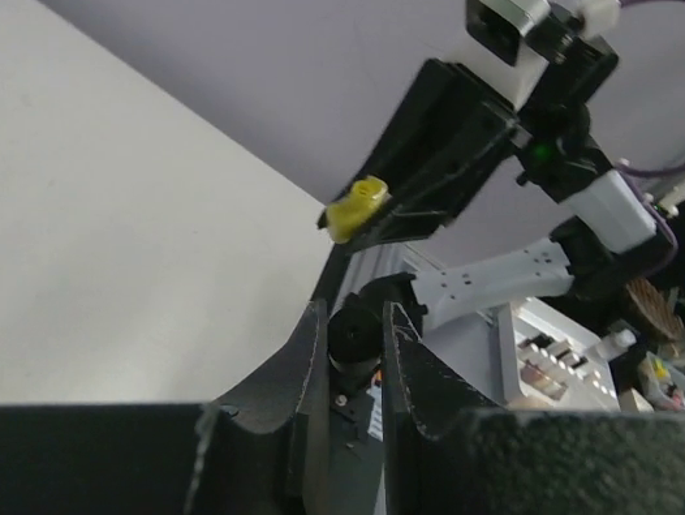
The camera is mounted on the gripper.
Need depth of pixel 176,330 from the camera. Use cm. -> I'd say 59 centimetres.
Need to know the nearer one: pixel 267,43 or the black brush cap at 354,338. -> the black brush cap at 354,338
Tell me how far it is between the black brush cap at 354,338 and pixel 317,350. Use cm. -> Estimated: 2 centimetres.
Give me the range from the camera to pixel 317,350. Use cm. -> Close to 11 centimetres.
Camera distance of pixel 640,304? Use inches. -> 71 inches or so.
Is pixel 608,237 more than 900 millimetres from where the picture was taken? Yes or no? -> no
